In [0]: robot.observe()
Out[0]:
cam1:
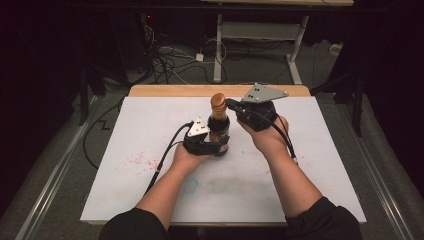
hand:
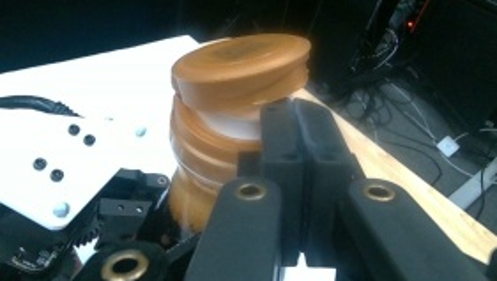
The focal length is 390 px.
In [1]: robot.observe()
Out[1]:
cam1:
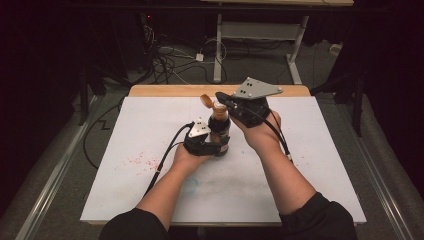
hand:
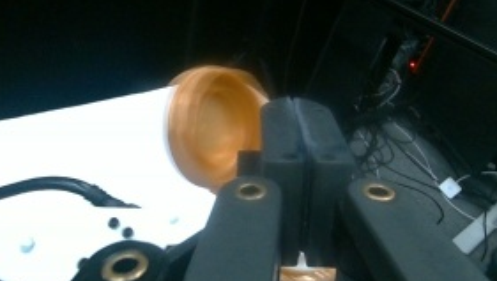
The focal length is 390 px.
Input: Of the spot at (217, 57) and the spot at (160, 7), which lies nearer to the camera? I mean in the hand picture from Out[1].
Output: spot at (160, 7)
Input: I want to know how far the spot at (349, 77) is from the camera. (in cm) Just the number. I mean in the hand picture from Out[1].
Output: 149.1
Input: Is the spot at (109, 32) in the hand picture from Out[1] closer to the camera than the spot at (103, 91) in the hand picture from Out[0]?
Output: no
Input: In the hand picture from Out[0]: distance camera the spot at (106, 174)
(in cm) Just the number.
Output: 13.9
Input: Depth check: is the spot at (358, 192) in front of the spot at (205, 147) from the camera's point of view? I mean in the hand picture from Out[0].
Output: yes
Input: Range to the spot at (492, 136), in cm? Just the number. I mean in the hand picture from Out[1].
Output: 152.1
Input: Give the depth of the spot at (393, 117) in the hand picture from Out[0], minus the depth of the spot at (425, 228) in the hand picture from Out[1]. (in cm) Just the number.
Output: 171.8
